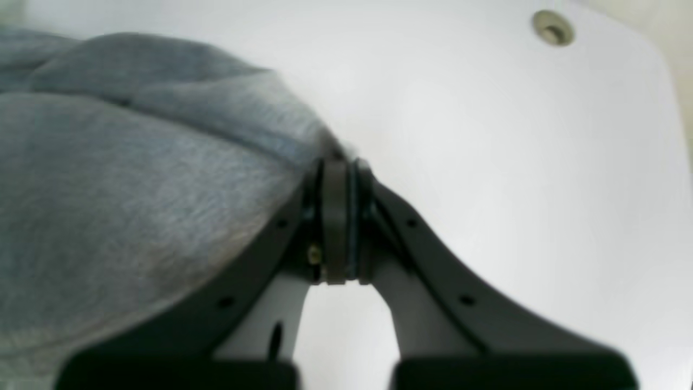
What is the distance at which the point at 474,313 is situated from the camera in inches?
2.18

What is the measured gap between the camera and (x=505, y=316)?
2.16 inches
